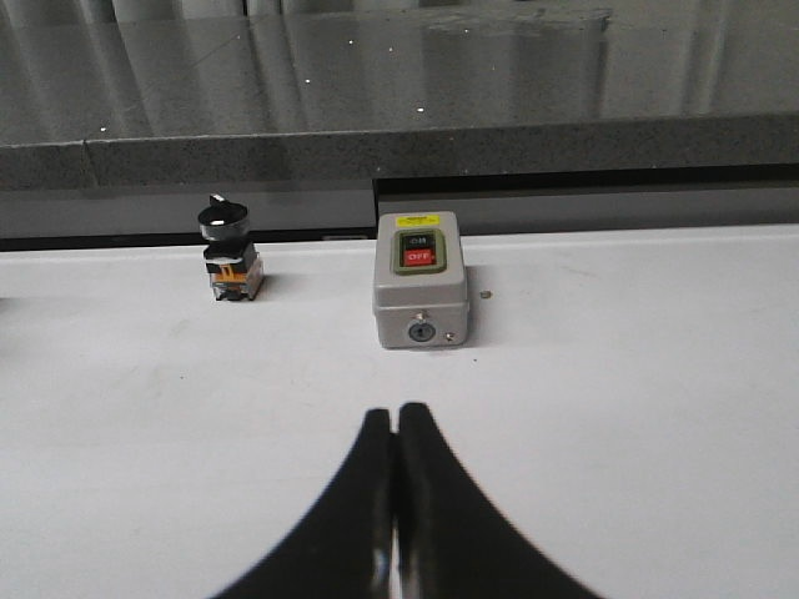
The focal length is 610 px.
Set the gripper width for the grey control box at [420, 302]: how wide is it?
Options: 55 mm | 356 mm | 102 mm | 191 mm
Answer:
55 mm
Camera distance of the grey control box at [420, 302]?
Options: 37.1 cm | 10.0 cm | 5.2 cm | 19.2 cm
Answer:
37.1 cm
